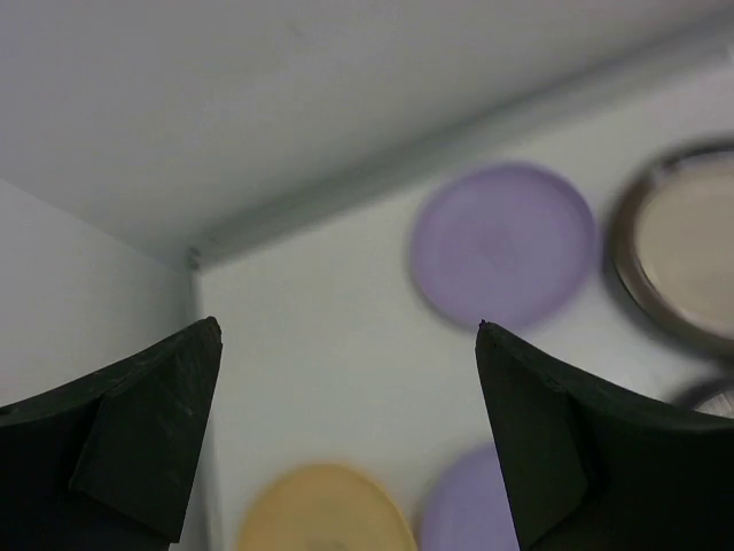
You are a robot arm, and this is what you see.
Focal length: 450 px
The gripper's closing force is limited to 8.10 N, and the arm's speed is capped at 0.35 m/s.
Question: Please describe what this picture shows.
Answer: The picture shows a slightly blurred view past two dark gripper fingers of several round, plate-like items in purple, yellowish and brown-rimmed beige on a white surface bordered by pale walls.

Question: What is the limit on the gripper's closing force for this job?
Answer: The gripper's closing force is limited to 8.10 N.

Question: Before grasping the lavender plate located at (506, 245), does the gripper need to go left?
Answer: no

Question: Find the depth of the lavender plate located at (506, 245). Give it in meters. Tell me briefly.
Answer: Approximately 0.499 m.

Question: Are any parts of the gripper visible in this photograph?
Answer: Yes, two dark gripper fingers are visible at the lower edge of the photograph.

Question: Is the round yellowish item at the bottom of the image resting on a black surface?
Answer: No, the surface beneath the round yellowish item is white rather than black.

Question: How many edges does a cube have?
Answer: A cube has twelve edges.

